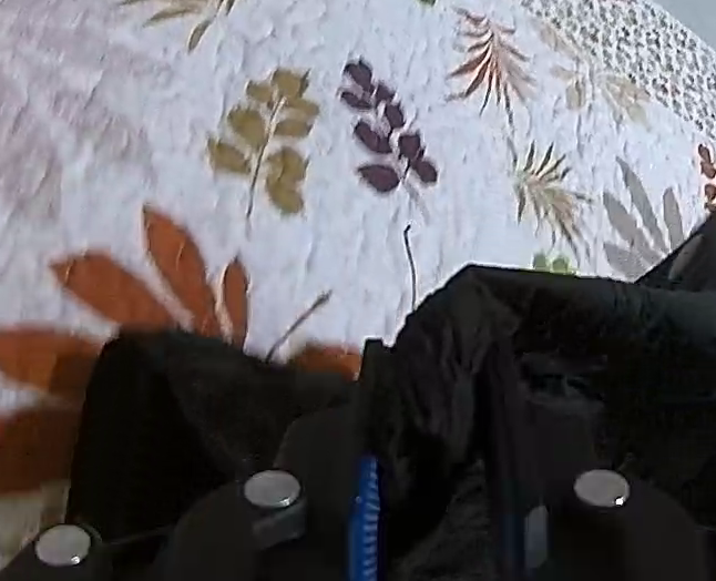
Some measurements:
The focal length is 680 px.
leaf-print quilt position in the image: (10, 46)
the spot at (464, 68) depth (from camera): 45.3 centimetres
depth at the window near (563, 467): Not in frame
